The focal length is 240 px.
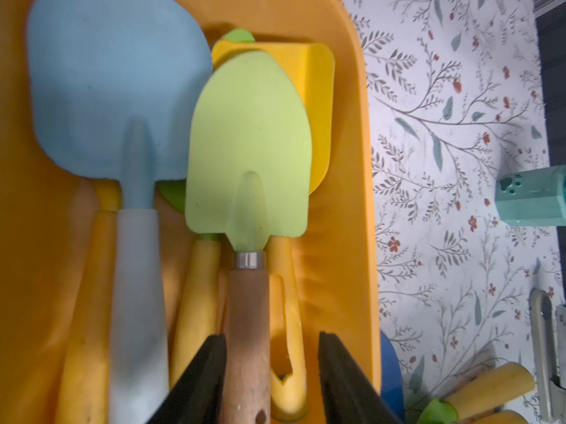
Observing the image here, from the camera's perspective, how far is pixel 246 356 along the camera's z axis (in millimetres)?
112

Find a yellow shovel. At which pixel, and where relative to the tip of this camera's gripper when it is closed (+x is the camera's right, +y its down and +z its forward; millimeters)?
(319, 92), offset (27, -115, 42)

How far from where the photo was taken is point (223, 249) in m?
0.140

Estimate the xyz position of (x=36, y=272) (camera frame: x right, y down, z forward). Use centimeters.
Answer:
(-11.0, 2.5, 9.8)

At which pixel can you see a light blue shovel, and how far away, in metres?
(113,92), 0.108 metres

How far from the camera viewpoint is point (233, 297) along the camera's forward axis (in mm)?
119

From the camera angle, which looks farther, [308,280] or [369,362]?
[308,280]

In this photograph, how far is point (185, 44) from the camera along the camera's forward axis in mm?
117

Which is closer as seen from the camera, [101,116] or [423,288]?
[101,116]

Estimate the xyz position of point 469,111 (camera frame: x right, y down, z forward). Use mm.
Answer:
(218, -111, 294)

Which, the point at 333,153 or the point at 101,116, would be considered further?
the point at 333,153

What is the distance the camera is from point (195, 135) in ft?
0.370

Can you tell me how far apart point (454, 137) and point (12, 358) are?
1.232 feet

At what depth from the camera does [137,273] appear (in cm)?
10.2

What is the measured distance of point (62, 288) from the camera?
113mm

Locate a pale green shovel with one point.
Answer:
[249, 146]

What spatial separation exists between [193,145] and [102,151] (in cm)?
4.1

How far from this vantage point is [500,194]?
30.3 cm

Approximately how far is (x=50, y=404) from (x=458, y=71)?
43.1 cm

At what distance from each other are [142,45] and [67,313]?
13.2cm
